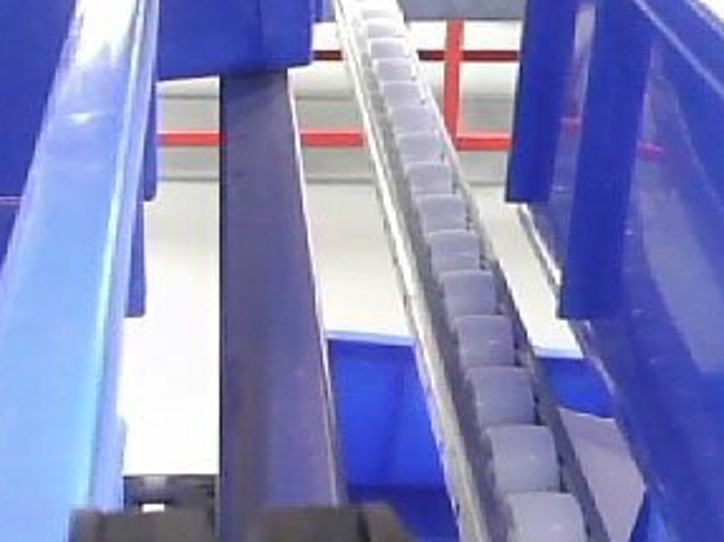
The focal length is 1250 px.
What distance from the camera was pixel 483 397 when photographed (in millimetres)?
480

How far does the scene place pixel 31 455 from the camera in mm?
154

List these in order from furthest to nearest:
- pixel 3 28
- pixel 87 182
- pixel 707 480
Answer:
pixel 3 28 → pixel 707 480 → pixel 87 182

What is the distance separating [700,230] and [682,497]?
0.281ft

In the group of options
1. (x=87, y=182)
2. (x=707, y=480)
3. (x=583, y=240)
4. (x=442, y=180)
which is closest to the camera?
(x=87, y=182)

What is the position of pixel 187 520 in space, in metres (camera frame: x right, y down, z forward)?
(-0.015, 0.021, 0.104)

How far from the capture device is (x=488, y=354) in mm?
504

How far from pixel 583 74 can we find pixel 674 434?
0.445 feet

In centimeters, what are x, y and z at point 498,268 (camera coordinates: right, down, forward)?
(6.0, -0.1, 57.0)

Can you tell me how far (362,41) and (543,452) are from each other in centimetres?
42.0

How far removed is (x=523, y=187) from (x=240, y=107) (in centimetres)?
15.5

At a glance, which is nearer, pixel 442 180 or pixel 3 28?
pixel 3 28

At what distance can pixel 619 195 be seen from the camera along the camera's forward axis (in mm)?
444

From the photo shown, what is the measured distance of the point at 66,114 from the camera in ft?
0.814

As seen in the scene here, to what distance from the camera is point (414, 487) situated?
3.792 feet

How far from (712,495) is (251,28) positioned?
367 mm

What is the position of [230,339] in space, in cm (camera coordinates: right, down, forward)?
(-4.6, 2.4, 44.2)

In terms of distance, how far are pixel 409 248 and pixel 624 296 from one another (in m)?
0.159

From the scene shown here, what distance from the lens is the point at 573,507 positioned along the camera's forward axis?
0.431 meters

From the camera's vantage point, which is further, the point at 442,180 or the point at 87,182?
the point at 442,180

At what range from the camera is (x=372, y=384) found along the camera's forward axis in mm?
1111

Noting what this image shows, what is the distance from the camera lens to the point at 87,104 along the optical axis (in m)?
0.254
